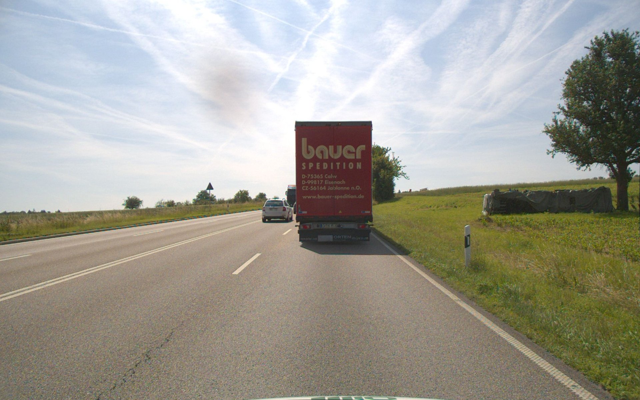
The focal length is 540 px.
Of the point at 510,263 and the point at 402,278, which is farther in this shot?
the point at 510,263

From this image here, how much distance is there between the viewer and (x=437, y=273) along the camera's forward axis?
1107cm

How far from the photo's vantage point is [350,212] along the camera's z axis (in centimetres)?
1751

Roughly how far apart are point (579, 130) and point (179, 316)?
125ft

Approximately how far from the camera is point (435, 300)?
8301mm

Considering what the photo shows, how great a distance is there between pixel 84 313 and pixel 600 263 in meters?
10.9

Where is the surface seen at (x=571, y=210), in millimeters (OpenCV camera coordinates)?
(17732, 943, 38706)

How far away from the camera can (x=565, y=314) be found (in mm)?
6666

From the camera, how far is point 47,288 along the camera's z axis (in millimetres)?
9279

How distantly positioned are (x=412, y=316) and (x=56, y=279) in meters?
7.04

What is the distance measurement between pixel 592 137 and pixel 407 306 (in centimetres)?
3498

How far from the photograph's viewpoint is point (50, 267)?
40.8 ft

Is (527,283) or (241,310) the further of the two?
(527,283)

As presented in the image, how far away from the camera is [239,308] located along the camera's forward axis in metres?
7.58

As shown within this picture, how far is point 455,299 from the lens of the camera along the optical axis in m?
8.34

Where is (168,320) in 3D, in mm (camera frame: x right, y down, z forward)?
(-1968, 1485, 6761)

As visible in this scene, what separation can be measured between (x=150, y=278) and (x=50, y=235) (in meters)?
15.0

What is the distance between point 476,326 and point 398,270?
5.03 metres

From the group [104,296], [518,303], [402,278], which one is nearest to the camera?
[518,303]

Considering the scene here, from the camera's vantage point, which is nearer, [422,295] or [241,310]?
[241,310]

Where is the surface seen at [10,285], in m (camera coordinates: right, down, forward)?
(-5.63, 1.52, 9.64)

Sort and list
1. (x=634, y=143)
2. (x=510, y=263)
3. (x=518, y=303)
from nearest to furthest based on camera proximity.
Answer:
(x=518, y=303) < (x=510, y=263) < (x=634, y=143)

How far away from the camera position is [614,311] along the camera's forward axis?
7.00m
